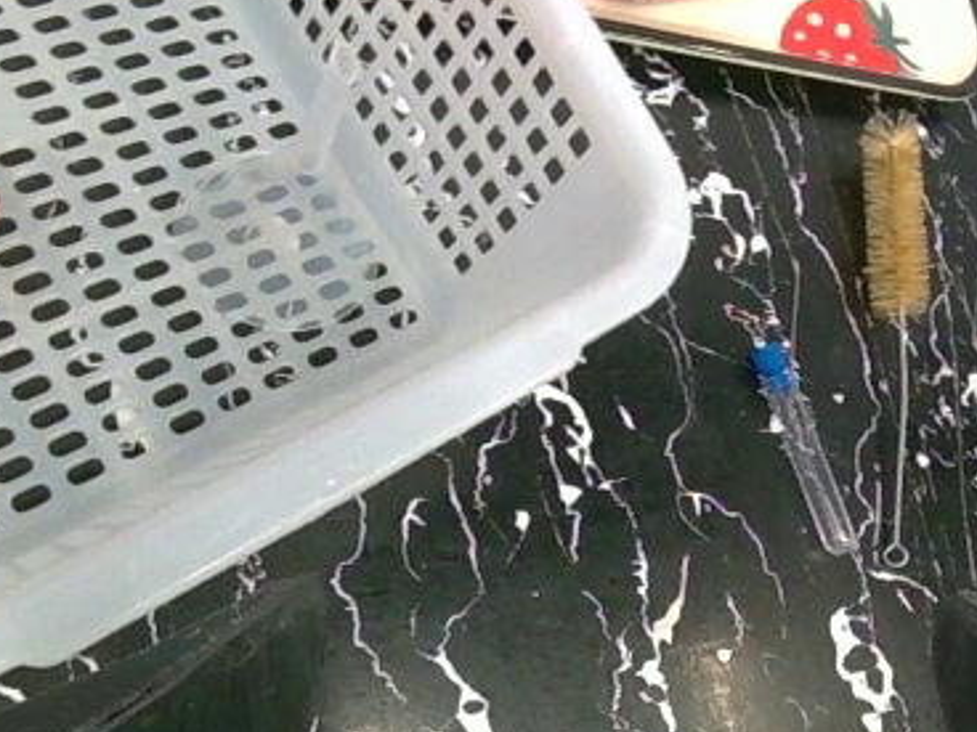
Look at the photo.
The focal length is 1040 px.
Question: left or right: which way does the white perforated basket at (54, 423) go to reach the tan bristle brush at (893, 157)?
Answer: right

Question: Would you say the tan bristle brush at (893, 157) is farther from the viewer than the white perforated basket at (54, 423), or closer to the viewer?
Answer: farther

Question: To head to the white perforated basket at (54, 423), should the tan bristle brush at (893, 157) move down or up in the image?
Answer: down

